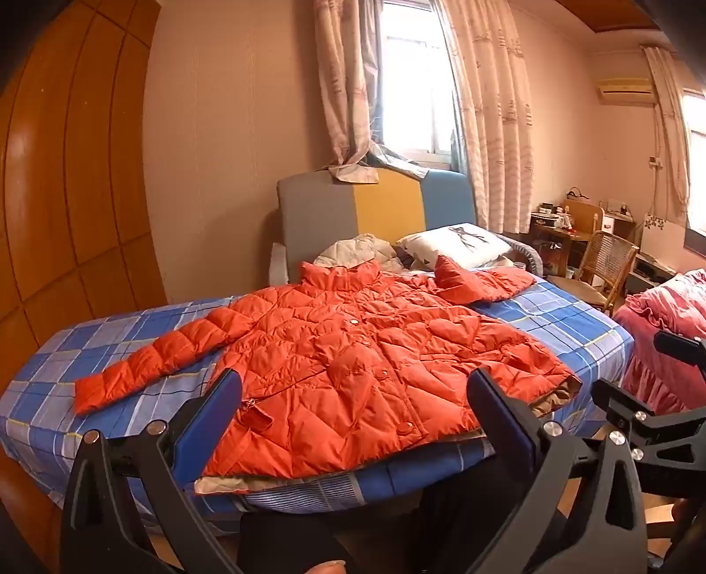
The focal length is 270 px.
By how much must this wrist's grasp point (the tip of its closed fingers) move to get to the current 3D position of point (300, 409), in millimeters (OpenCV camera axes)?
(-59, 91, 153)

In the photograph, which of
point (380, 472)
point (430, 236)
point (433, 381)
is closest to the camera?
point (380, 472)

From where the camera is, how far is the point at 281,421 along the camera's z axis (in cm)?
26.4

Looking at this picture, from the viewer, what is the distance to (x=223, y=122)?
4.089ft

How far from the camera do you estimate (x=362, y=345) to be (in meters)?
0.404

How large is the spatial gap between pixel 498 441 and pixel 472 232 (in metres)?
1.301

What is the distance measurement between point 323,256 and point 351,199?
1.230 feet

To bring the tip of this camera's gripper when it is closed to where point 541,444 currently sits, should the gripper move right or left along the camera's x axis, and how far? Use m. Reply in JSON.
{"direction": "right", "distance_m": 0.057}

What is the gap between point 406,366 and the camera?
1.131 ft

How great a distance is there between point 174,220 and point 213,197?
1.016ft

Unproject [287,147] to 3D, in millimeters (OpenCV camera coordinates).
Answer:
(-390, -880, 1398)

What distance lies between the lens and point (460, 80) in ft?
3.901

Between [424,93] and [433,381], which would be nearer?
[433,381]

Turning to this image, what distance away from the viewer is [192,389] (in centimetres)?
36.6

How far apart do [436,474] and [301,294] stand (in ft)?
1.553

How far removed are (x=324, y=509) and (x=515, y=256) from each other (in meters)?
1.457

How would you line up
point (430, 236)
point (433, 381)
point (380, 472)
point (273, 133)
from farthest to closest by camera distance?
point (273, 133)
point (430, 236)
point (433, 381)
point (380, 472)

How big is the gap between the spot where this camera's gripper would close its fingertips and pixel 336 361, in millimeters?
247

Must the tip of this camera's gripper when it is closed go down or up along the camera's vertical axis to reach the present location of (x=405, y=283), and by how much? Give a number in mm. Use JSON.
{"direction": "up", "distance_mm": 68}

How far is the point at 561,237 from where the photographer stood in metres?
1.526

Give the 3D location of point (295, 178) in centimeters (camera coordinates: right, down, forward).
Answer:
(-29.4, -60.6, 127.9)

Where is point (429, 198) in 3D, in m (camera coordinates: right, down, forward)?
(0.421, -0.547, 1.402)

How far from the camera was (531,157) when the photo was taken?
1.460 metres

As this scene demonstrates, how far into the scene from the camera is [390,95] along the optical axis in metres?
1.398

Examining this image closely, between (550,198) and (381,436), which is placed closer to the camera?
(381,436)

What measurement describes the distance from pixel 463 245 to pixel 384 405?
1008 mm

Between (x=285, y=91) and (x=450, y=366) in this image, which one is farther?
(x=285, y=91)
